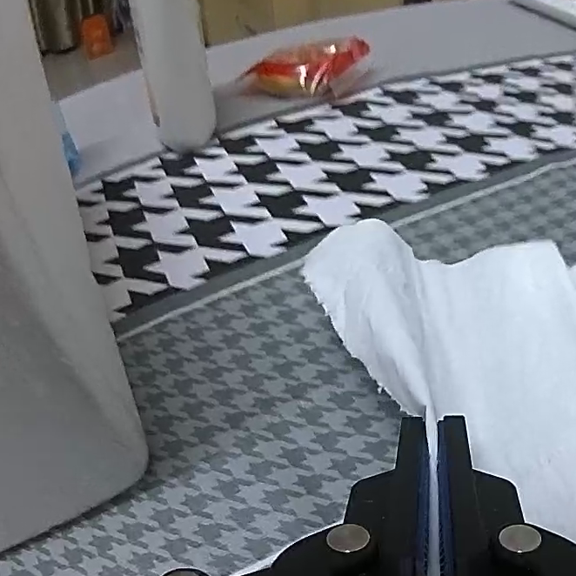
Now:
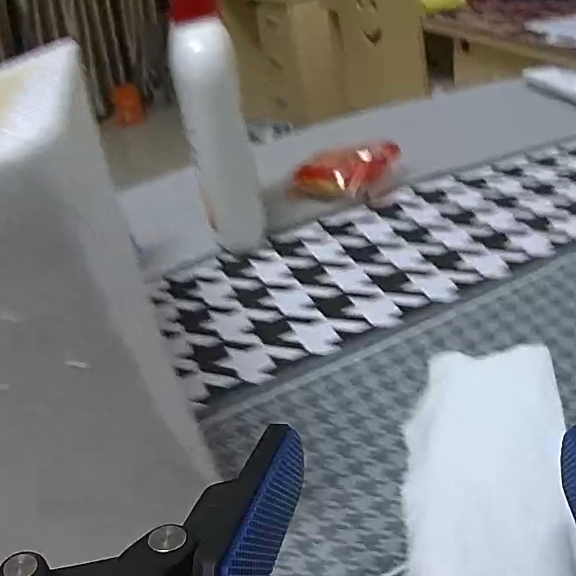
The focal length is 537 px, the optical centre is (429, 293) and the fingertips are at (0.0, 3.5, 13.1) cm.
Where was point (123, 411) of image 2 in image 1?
out of view
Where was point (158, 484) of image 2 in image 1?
[32, 393]
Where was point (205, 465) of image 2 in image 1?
[110, 381]
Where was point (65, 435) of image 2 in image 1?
out of view
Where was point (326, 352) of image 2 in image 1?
[270, 254]
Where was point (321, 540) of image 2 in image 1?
[251, 482]
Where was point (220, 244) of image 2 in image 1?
[163, 143]
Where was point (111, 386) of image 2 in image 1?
out of view
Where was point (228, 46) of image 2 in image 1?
out of view
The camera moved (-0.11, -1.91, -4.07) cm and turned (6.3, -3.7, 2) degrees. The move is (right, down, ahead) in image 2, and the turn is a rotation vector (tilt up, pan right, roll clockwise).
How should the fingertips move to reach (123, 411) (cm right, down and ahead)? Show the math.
Match in image 1: out of view, so can't triangulate
Depth by eye ≈ 12.1 cm
Right of the camera ≈ -8.0 cm
Down from the camera ≈ 3.1 cm
From the fingertips = (right, down, depth) - fingertips = (-8.0, 3.1, 12.1) - (0.0, 3.5, 13.1) = (-8.0, -0.4, -1.0) cm
Would closing now pinch that exact spot? no
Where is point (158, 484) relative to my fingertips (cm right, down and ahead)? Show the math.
Match in image 1: (32, 393)
Lens distortion: too large to triangulate
Depth by eye ≈ 14.0 cm
Right of the camera ≈ -8.2 cm
Down from the camera ≈ 5.8 cm
From the fingertips = (right, down, depth) - fingertips = (-8.2, 5.8, 14.0) - (0.0, 3.5, 13.1) = (-8.2, 2.3, 0.9) cm
Would closing now pinch that exact spot? no
